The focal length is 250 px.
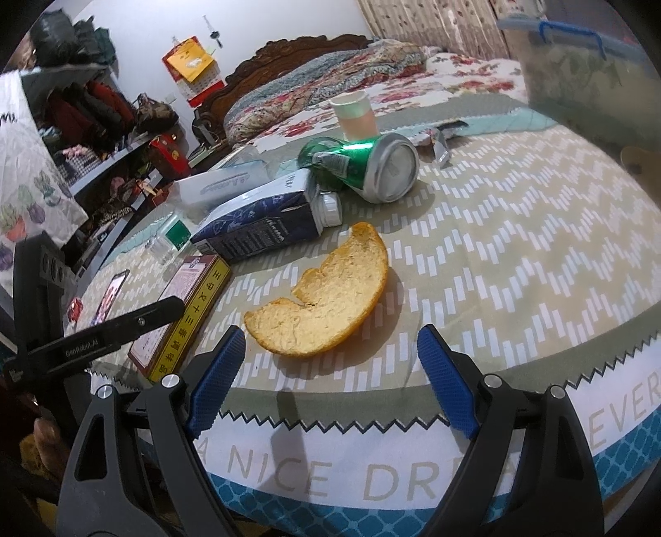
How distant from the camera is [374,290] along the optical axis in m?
0.131

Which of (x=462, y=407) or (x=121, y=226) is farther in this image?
(x=121, y=226)

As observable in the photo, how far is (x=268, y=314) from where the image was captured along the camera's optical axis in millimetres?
148

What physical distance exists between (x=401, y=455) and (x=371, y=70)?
5.440 feet

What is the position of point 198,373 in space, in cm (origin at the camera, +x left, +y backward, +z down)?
(4.5, -7.3, 3.7)

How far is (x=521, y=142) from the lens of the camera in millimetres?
213

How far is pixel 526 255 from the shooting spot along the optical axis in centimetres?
12.6

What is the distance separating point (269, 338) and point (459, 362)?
98mm

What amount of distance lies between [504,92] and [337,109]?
729 mm

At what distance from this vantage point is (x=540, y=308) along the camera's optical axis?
0.103 meters

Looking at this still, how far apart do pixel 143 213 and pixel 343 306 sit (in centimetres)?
171.2

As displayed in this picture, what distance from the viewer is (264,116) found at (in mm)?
1216

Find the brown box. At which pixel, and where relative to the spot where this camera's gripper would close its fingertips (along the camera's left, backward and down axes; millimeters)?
[196,311], offset (111, -56, 1)

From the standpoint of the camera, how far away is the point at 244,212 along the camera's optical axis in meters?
0.192

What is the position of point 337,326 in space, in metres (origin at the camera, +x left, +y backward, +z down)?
(-0.004, -0.129, 0.031)

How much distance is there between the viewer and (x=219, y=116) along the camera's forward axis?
182.6 centimetres

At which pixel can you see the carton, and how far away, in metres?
[265,227], 0.194 metres

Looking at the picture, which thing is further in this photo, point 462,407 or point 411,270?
point 411,270
